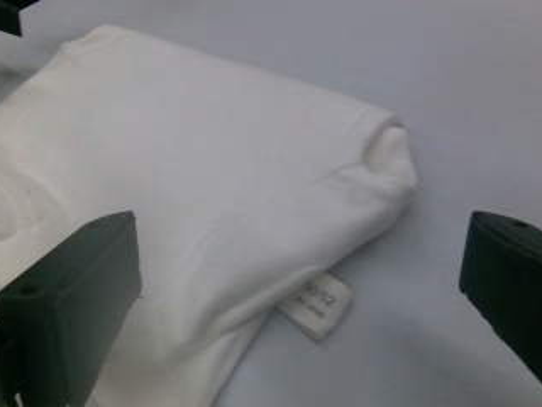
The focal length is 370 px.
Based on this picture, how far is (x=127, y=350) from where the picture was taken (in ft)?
0.470

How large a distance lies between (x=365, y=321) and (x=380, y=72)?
148mm

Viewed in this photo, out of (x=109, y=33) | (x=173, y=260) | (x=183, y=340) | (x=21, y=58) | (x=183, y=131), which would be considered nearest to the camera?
(x=183, y=340)

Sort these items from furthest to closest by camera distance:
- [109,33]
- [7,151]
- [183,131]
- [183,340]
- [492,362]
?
[109,33], [7,151], [183,131], [183,340], [492,362]

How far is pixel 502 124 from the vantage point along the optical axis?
0.174 metres

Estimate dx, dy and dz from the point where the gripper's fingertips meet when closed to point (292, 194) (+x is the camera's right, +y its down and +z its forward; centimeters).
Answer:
(0.2, -1.0, 4.7)

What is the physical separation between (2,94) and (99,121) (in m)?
0.150

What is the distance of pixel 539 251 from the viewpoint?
0.240 feet

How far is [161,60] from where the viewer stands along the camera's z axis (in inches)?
10.95

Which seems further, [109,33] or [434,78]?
[109,33]

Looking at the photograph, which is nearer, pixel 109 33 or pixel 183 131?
pixel 183 131

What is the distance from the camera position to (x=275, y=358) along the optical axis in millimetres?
132

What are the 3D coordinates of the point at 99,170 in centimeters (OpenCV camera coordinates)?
(-10.4, -2.0, 22.0)

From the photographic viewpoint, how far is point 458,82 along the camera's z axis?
196 mm

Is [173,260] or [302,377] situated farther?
[173,260]

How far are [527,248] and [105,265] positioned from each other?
0.286ft

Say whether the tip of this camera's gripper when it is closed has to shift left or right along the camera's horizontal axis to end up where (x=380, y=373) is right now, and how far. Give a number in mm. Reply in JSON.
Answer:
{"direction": "right", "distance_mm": 29}

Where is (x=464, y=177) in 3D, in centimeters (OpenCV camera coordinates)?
(8.4, -1.1, 16.0)

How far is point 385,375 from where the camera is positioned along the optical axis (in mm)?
121

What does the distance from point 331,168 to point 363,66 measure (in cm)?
9.8

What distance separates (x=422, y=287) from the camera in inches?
5.35

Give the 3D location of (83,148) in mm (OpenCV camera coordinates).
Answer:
(-122, -36, 236)

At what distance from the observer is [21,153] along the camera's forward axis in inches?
9.70

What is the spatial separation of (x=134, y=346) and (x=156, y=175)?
9.5 cm

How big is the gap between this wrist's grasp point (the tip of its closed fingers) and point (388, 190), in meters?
0.050

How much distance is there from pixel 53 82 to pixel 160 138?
5.79 inches

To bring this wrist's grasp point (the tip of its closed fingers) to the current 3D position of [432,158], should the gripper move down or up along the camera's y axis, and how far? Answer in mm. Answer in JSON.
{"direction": "up", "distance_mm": 27}
